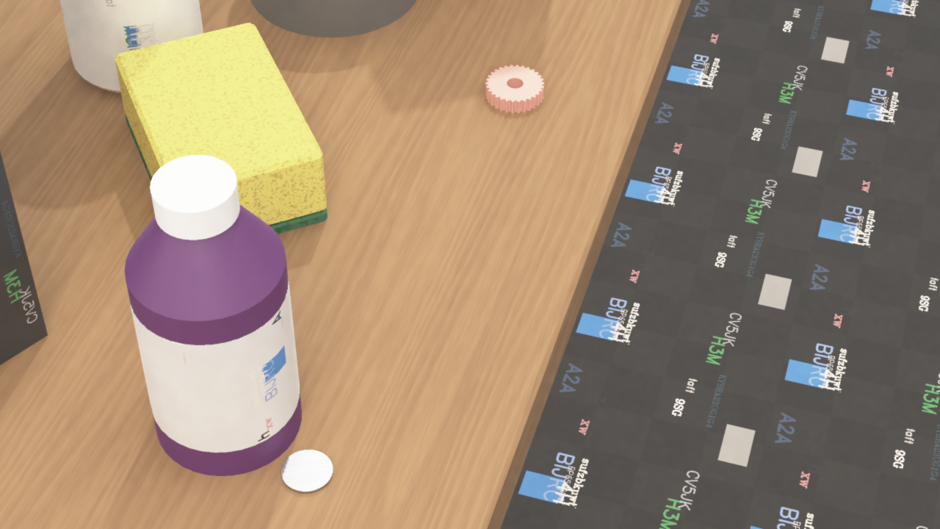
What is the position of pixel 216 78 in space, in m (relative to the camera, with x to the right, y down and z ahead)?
(-0.116, -0.085, 0.765)

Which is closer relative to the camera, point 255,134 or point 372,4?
point 255,134

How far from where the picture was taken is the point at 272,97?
0.76 m

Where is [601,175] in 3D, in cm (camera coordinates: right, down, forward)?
(6.1, -4.2, 78.0)

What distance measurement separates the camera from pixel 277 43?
33.45 inches

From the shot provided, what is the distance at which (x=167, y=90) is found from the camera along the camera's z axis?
2.490 ft

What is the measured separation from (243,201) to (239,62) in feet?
0.26

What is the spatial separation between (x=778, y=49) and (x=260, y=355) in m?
1.42

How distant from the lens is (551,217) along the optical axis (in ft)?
2.49

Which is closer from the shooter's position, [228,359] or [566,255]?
[228,359]

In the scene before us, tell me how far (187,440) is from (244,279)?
0.08 meters

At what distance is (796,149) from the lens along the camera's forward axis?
181.3 cm

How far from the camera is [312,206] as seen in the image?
747mm

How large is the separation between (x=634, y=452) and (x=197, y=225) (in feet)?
3.24

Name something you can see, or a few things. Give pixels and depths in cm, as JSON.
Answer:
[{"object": "bottle", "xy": [214, 323], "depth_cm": 59.4}, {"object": "sponge", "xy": [226, 120], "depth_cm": 74.4}]

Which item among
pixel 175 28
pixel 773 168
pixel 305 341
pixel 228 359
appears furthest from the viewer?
pixel 773 168

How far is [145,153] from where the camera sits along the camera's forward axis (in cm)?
76.3

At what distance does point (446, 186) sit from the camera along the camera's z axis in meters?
0.77
